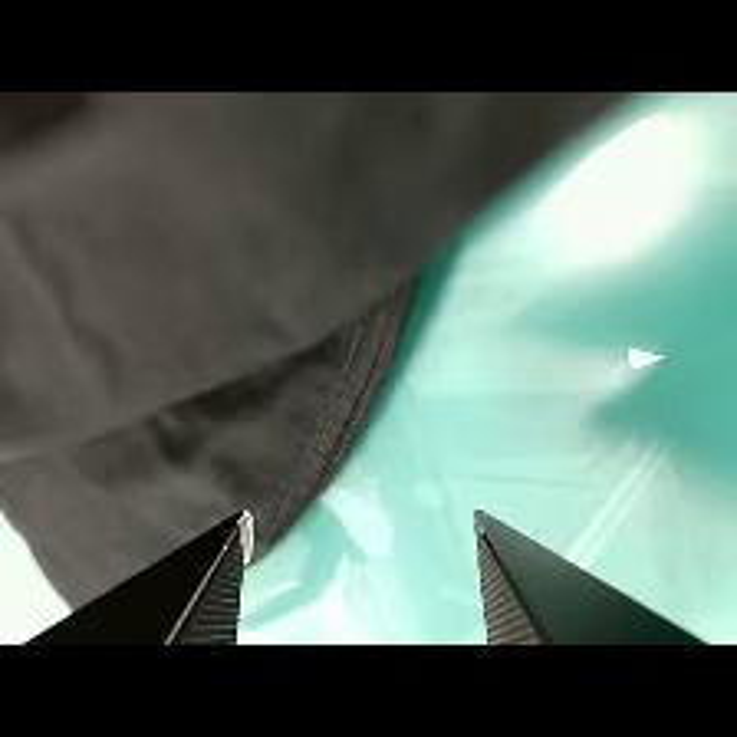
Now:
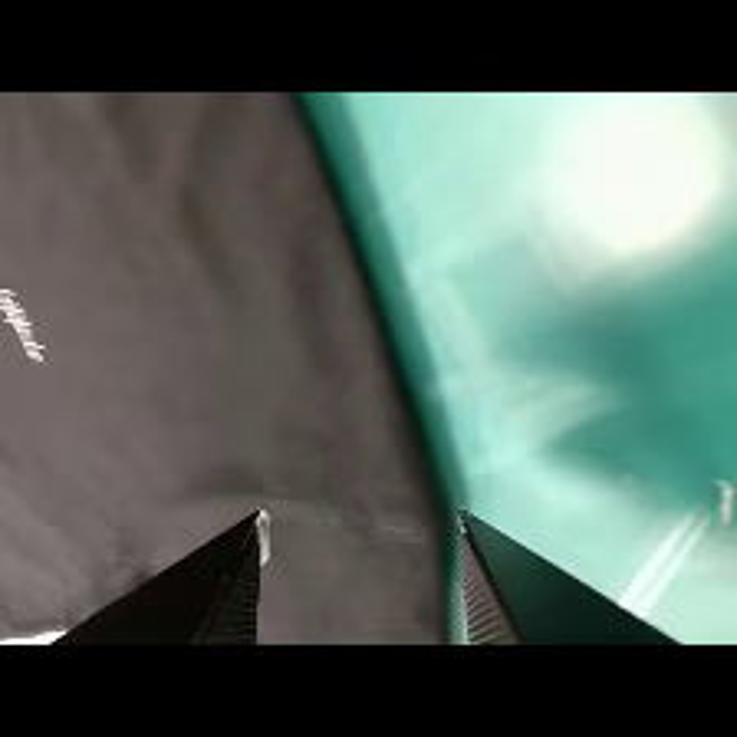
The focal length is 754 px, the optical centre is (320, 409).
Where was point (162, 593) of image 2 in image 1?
on the gripper
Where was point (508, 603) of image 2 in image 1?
on the gripper
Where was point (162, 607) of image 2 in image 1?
on the gripper
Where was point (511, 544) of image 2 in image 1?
on the gripper
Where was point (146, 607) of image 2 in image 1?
on the gripper
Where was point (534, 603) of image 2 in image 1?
on the gripper
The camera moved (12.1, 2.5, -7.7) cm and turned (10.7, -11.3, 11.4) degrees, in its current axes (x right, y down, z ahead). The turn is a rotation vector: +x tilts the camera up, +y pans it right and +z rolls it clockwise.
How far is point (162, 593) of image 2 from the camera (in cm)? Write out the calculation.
Match in image 1: it moves with the camera, so can't triangulate
Estimated depth ≈ 12.5 cm
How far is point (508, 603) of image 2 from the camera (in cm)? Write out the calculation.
Match in image 1: it moves with the camera, so can't triangulate
Estimated depth ≈ 12.7 cm
